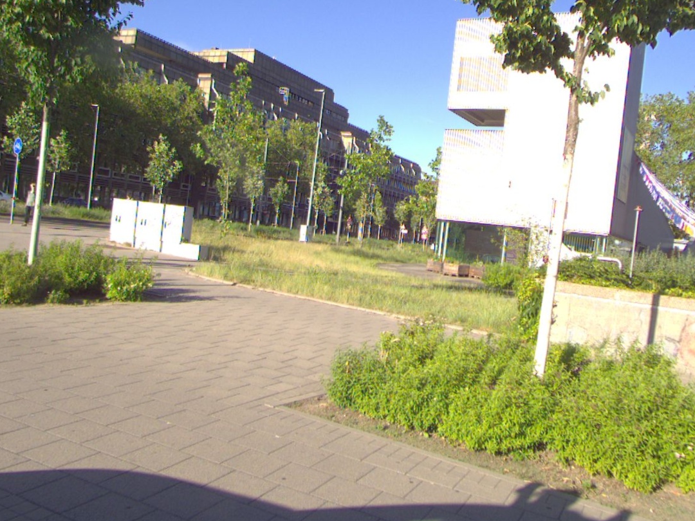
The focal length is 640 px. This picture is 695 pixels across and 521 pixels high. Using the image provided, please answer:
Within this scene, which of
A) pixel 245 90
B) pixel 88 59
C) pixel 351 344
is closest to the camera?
pixel 351 344

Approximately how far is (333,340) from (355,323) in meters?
1.46

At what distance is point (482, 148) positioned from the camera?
112ft

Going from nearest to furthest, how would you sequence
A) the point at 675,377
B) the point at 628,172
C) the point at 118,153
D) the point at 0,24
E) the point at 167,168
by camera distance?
the point at 675,377 < the point at 0,24 < the point at 628,172 < the point at 167,168 < the point at 118,153

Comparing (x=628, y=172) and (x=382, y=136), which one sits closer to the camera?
(x=628, y=172)

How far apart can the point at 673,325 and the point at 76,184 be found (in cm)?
7945

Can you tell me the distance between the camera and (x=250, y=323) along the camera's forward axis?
8120mm

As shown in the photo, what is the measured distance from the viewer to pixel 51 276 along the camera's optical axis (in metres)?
8.52

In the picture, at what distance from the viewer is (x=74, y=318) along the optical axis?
24.2 ft

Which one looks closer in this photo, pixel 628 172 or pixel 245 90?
pixel 245 90

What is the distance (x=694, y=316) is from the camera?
7.91 m

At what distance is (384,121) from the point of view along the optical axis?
3775 centimetres

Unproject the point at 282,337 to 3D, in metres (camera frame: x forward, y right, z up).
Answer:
(7.51, -0.76, -0.86)

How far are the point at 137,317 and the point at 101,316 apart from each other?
39 cm

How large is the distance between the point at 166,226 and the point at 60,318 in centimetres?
1226

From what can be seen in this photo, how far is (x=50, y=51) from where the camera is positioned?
8.86 metres

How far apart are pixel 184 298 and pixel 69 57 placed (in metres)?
3.64

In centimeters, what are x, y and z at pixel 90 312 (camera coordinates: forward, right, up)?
(784, -309, -60)

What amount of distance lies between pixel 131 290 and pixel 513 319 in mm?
6196

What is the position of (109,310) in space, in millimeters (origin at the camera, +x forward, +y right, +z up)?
(8091, -2962, -596)

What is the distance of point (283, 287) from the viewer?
11.8 meters

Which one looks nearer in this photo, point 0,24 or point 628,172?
point 0,24

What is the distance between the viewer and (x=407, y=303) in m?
11.7
